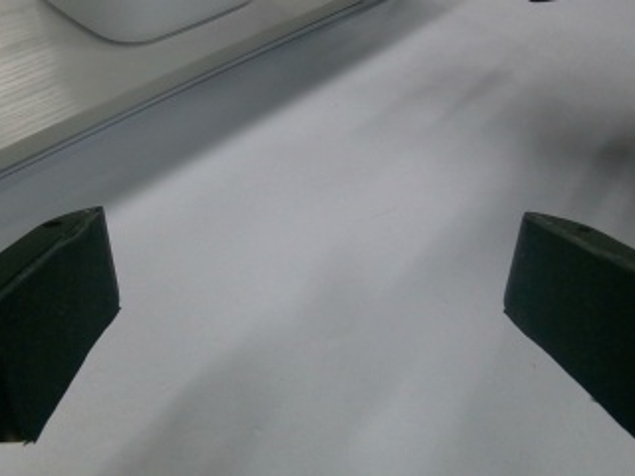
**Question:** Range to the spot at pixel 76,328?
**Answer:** Roughly 0.073 meters from the viewpoint.

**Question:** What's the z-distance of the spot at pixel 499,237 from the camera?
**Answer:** Roughly 0.203 meters.

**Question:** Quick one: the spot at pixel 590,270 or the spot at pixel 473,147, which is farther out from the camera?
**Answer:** The farther one is the spot at pixel 473,147.

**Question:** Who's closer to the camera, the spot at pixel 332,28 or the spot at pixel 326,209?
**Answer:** The spot at pixel 326,209 is closer.

